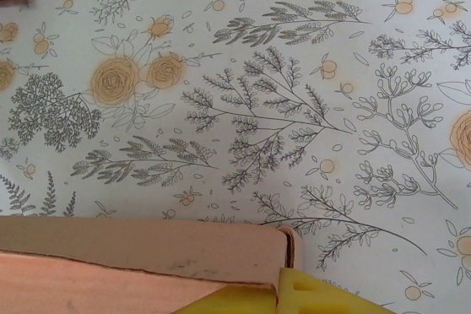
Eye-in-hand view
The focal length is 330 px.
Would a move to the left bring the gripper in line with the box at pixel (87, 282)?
yes

